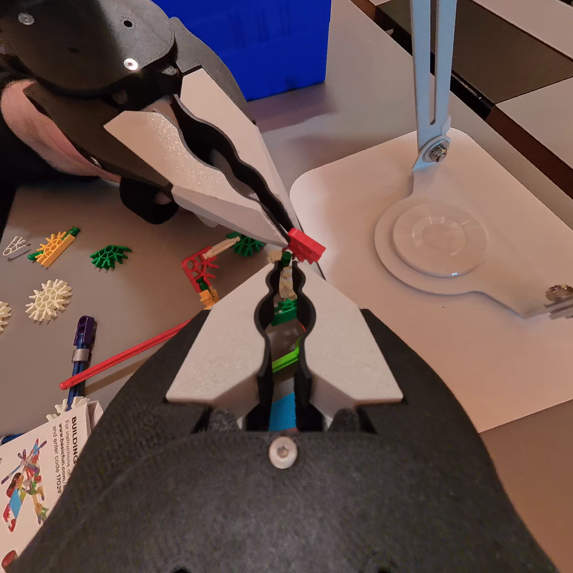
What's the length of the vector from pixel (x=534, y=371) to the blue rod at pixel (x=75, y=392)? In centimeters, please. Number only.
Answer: 29.9
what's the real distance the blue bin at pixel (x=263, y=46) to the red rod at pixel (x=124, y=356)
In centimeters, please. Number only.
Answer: 31.6
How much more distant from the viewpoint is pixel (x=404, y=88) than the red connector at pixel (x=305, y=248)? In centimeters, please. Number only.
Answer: 12.4
